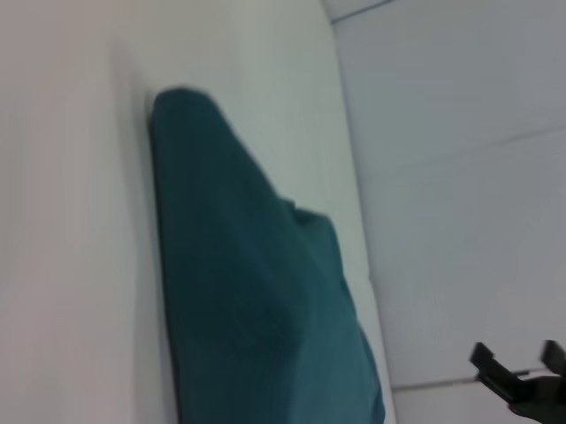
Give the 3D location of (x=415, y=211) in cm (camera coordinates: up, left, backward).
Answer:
(0.7, -23.2, -90.7)

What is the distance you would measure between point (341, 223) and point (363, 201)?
0.649 feet

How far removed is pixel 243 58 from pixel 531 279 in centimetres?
53.5

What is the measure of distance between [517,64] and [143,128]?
793 millimetres

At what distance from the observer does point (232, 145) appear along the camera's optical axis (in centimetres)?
31.6

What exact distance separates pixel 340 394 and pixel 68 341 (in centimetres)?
17.4

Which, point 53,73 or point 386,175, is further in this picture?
point 386,175

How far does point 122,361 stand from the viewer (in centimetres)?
25.4

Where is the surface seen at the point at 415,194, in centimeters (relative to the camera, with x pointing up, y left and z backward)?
(3.5, -23.5, -91.8)

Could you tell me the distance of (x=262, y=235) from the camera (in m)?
0.300

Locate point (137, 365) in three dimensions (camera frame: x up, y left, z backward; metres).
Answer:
(-0.073, 0.068, -0.263)

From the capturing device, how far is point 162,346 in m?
0.285

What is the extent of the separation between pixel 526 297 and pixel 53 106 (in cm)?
72.4

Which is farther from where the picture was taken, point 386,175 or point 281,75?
point 386,175

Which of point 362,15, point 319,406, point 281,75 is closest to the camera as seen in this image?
point 319,406

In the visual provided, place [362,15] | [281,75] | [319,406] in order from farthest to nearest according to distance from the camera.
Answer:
[362,15] → [281,75] → [319,406]

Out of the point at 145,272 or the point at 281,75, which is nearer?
the point at 145,272

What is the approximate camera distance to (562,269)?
2.543 feet

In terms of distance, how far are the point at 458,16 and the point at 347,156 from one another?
0.344m

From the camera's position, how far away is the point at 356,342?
1.213 feet

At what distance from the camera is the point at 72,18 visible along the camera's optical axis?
28.6cm

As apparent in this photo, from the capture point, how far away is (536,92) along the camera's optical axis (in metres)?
0.886

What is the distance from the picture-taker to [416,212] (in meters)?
0.904
